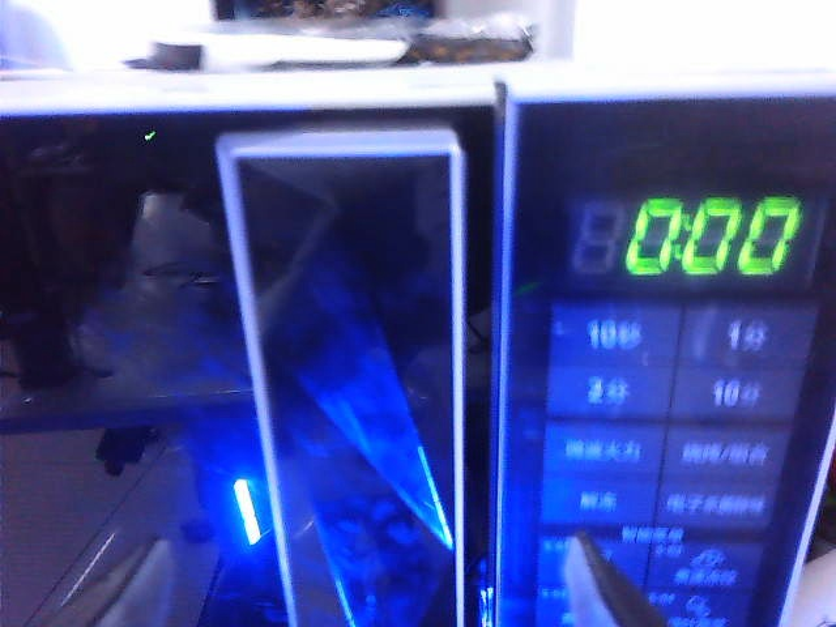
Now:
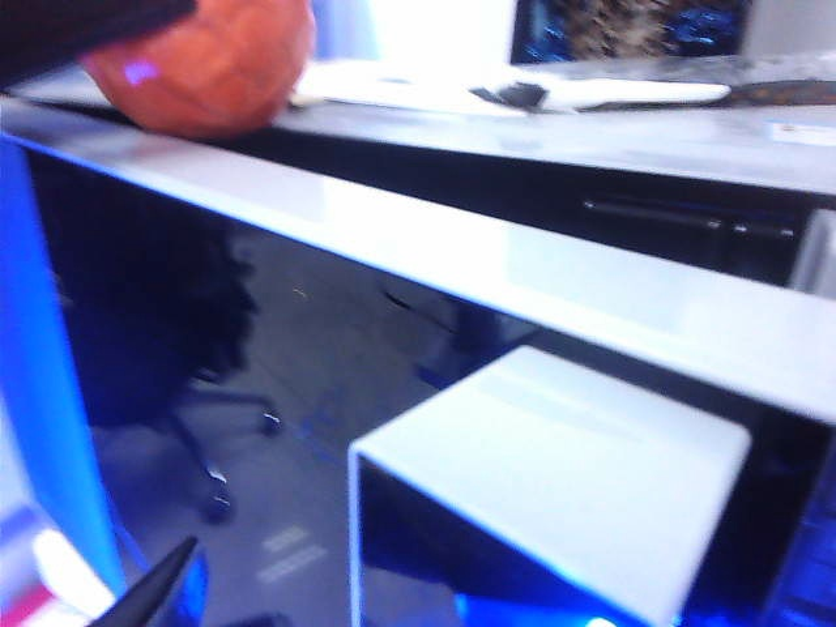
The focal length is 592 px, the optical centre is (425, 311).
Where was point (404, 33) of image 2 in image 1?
[48, 31]
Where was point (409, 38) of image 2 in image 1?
[56, 36]
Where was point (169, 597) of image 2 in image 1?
on the gripper
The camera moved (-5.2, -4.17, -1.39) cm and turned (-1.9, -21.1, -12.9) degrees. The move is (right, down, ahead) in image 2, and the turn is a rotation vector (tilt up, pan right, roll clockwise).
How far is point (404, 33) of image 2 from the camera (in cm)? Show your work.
Same point in image 1: (48, 31)
Lens distortion: small
Without the rotation = (48, 31) rotated by (1.9, 21.1, 12.9) degrees = (363, -3)
Parallax in x = 363 − 404 = -41 px
Pixels from centre = 363 − 425 = -62 px
Depth = (focal length × move right − pixels from centre × move ahead) / parallax = (592 × (-5.2) − (-62) × (-1.39)) / (-41) = (-3078.4 − 86.18) / (-41) = -3164.58 / (-41) = 77.2 cm
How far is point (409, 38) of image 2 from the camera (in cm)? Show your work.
Same point in image 1: (56, 36)
Lens distortion: small
Without the rotation = (56, 36) rotated by (1.9, 21.1, 12.9) degrees = (368, 2)
Parallax in x = 368 − 409 = -41 px
Pixels from centre = 368 − 425 = -57 px
Depth = (focal length × move right − pixels from centre × move ahead) / parallax = (592 × (-5.2) − (-57) × (-1.39)) / (-41) = (-3078.4 − 79.23) / (-41) = -3157.63 / (-41) = 77.0 cm
